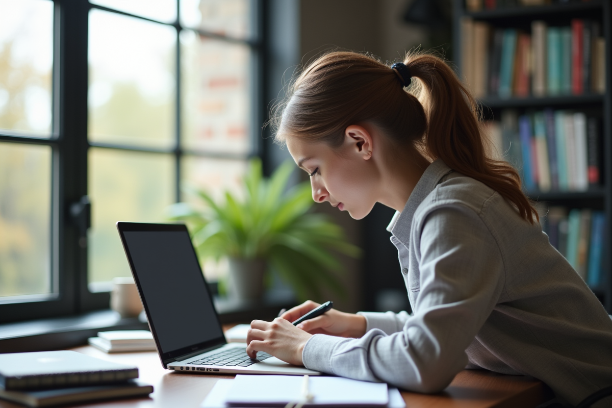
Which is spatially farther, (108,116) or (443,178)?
(108,116)

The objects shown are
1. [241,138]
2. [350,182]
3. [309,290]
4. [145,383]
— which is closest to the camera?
[145,383]

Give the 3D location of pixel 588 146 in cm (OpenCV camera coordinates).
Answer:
(105, -22, 224)

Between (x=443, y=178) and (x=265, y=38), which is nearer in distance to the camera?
(x=443, y=178)

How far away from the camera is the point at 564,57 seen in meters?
2.28

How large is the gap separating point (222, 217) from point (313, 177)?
1049mm

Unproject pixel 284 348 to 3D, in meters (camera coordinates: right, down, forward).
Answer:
(-0.04, 0.27, 1.12)

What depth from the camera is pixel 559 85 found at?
2.29 m

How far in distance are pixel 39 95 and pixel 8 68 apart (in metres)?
0.12

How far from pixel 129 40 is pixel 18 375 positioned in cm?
161

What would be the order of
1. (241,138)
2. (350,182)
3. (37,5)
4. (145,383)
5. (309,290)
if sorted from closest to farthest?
(145,383)
(350,182)
(37,5)
(309,290)
(241,138)

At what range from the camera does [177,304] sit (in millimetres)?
1308

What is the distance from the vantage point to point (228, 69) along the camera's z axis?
8.86 feet

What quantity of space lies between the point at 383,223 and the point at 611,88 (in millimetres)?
1127

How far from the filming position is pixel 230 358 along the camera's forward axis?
123cm

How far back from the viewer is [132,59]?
2279 mm

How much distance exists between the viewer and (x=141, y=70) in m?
2.31

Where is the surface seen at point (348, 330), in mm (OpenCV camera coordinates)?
(95, 286, 1354)

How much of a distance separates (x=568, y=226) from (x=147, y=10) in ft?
5.96

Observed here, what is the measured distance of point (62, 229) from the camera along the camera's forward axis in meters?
1.97

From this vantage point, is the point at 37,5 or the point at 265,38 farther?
the point at 265,38

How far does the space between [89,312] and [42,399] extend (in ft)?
3.89

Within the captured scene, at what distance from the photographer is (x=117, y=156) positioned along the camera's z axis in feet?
7.25
